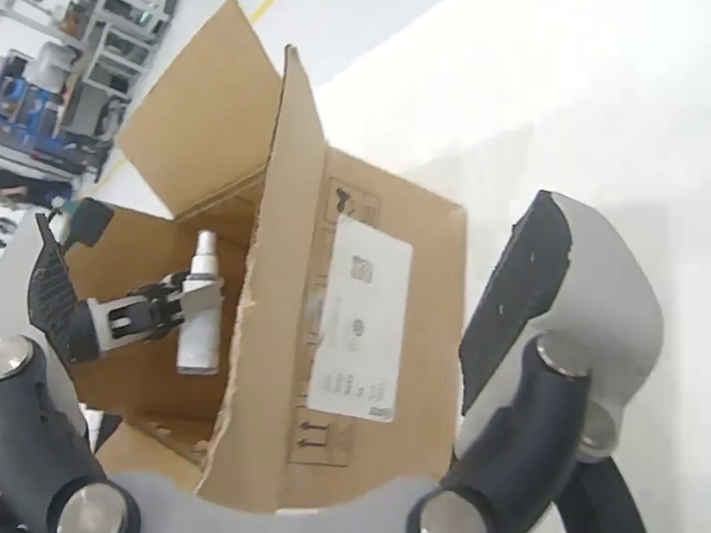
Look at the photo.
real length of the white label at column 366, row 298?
I'd say 120 millimeters.
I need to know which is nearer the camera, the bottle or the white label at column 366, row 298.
That's the white label.
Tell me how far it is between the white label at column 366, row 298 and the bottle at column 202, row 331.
Straight line: 200 millimeters.
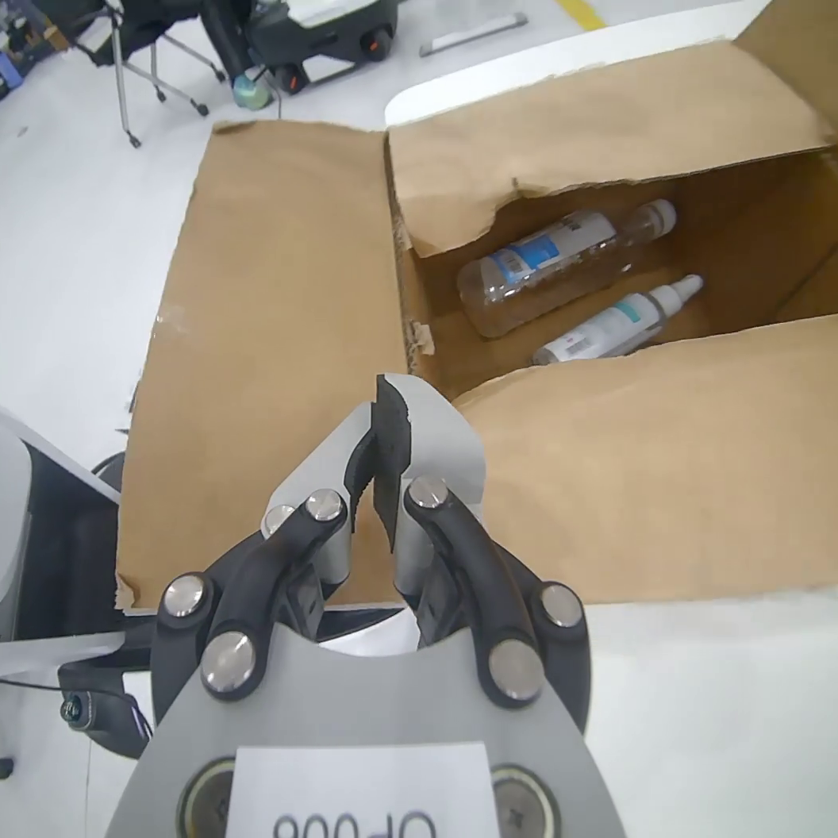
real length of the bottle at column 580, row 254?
I'd say 188 millimeters.
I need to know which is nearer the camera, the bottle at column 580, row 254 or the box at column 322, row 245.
That's the box.
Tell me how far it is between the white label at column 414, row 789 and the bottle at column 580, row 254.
Straight line: 328 millimeters.
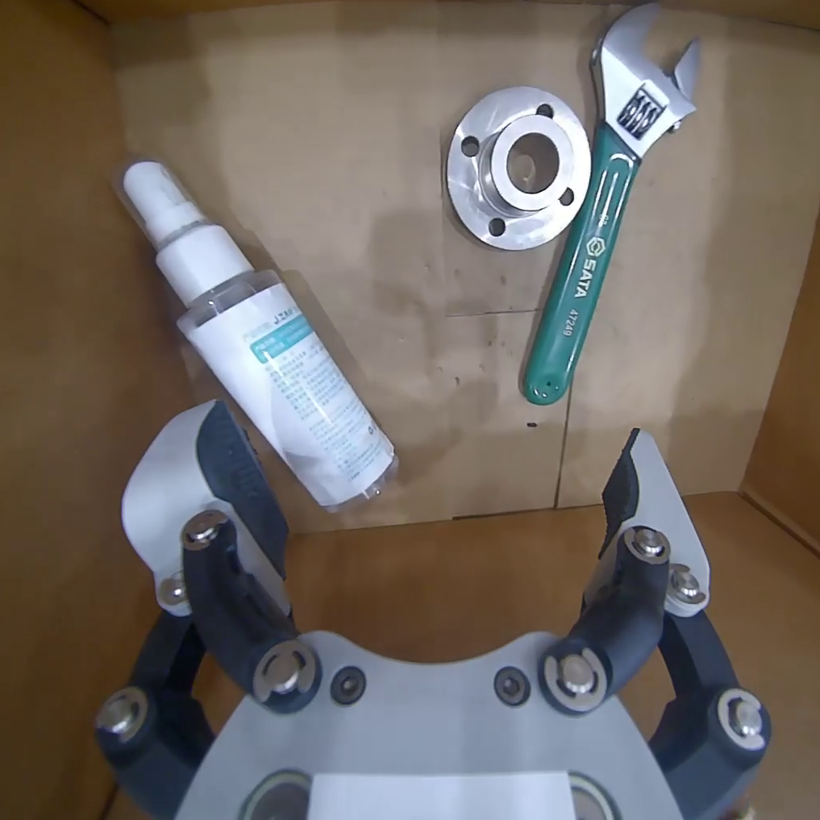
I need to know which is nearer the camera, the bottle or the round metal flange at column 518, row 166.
That's the bottle.
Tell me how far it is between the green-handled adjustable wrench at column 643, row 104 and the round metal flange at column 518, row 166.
Straight line: 51 millimeters.
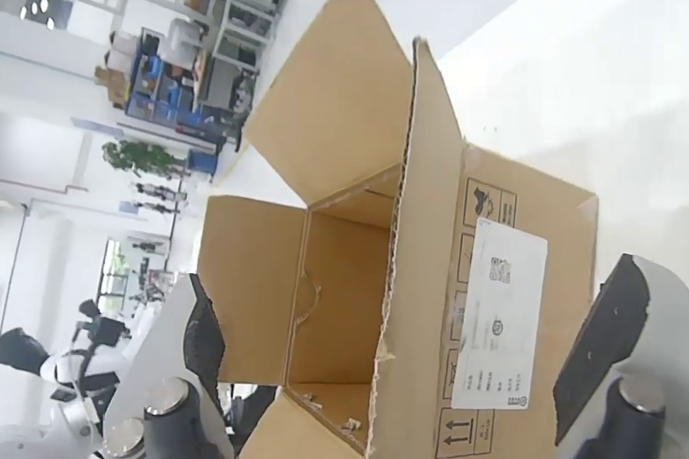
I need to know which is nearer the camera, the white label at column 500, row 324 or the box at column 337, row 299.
That's the white label.
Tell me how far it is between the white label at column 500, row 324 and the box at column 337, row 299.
Straight line: 299 millimeters.
